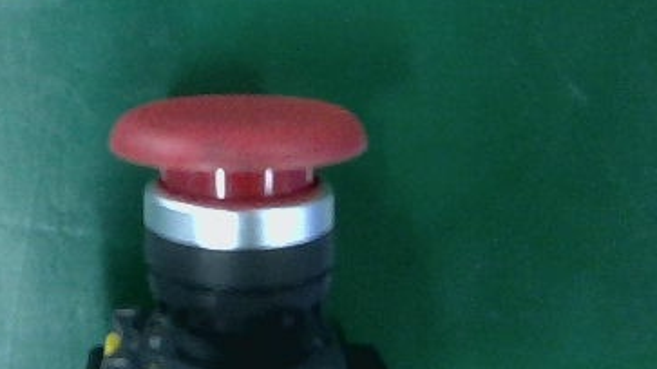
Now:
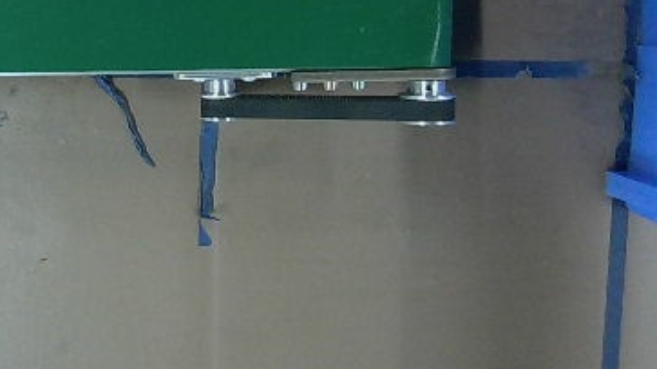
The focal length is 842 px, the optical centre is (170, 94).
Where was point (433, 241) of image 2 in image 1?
out of view
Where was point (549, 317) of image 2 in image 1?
out of view
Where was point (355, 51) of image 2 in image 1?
out of view
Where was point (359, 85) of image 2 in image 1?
out of view
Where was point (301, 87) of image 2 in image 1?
out of view
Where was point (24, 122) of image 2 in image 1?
out of view
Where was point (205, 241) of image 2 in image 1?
out of view
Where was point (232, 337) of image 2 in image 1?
out of view
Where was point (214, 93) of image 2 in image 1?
out of view
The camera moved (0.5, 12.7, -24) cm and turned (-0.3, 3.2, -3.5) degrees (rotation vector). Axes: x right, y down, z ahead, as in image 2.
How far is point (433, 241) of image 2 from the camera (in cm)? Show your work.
In image 1: out of view, so can't triangulate
Depth by eye ≈ 48.6 cm
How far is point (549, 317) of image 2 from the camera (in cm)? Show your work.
In image 1: out of view, so can't triangulate
Depth by eye ≈ 49.1 cm
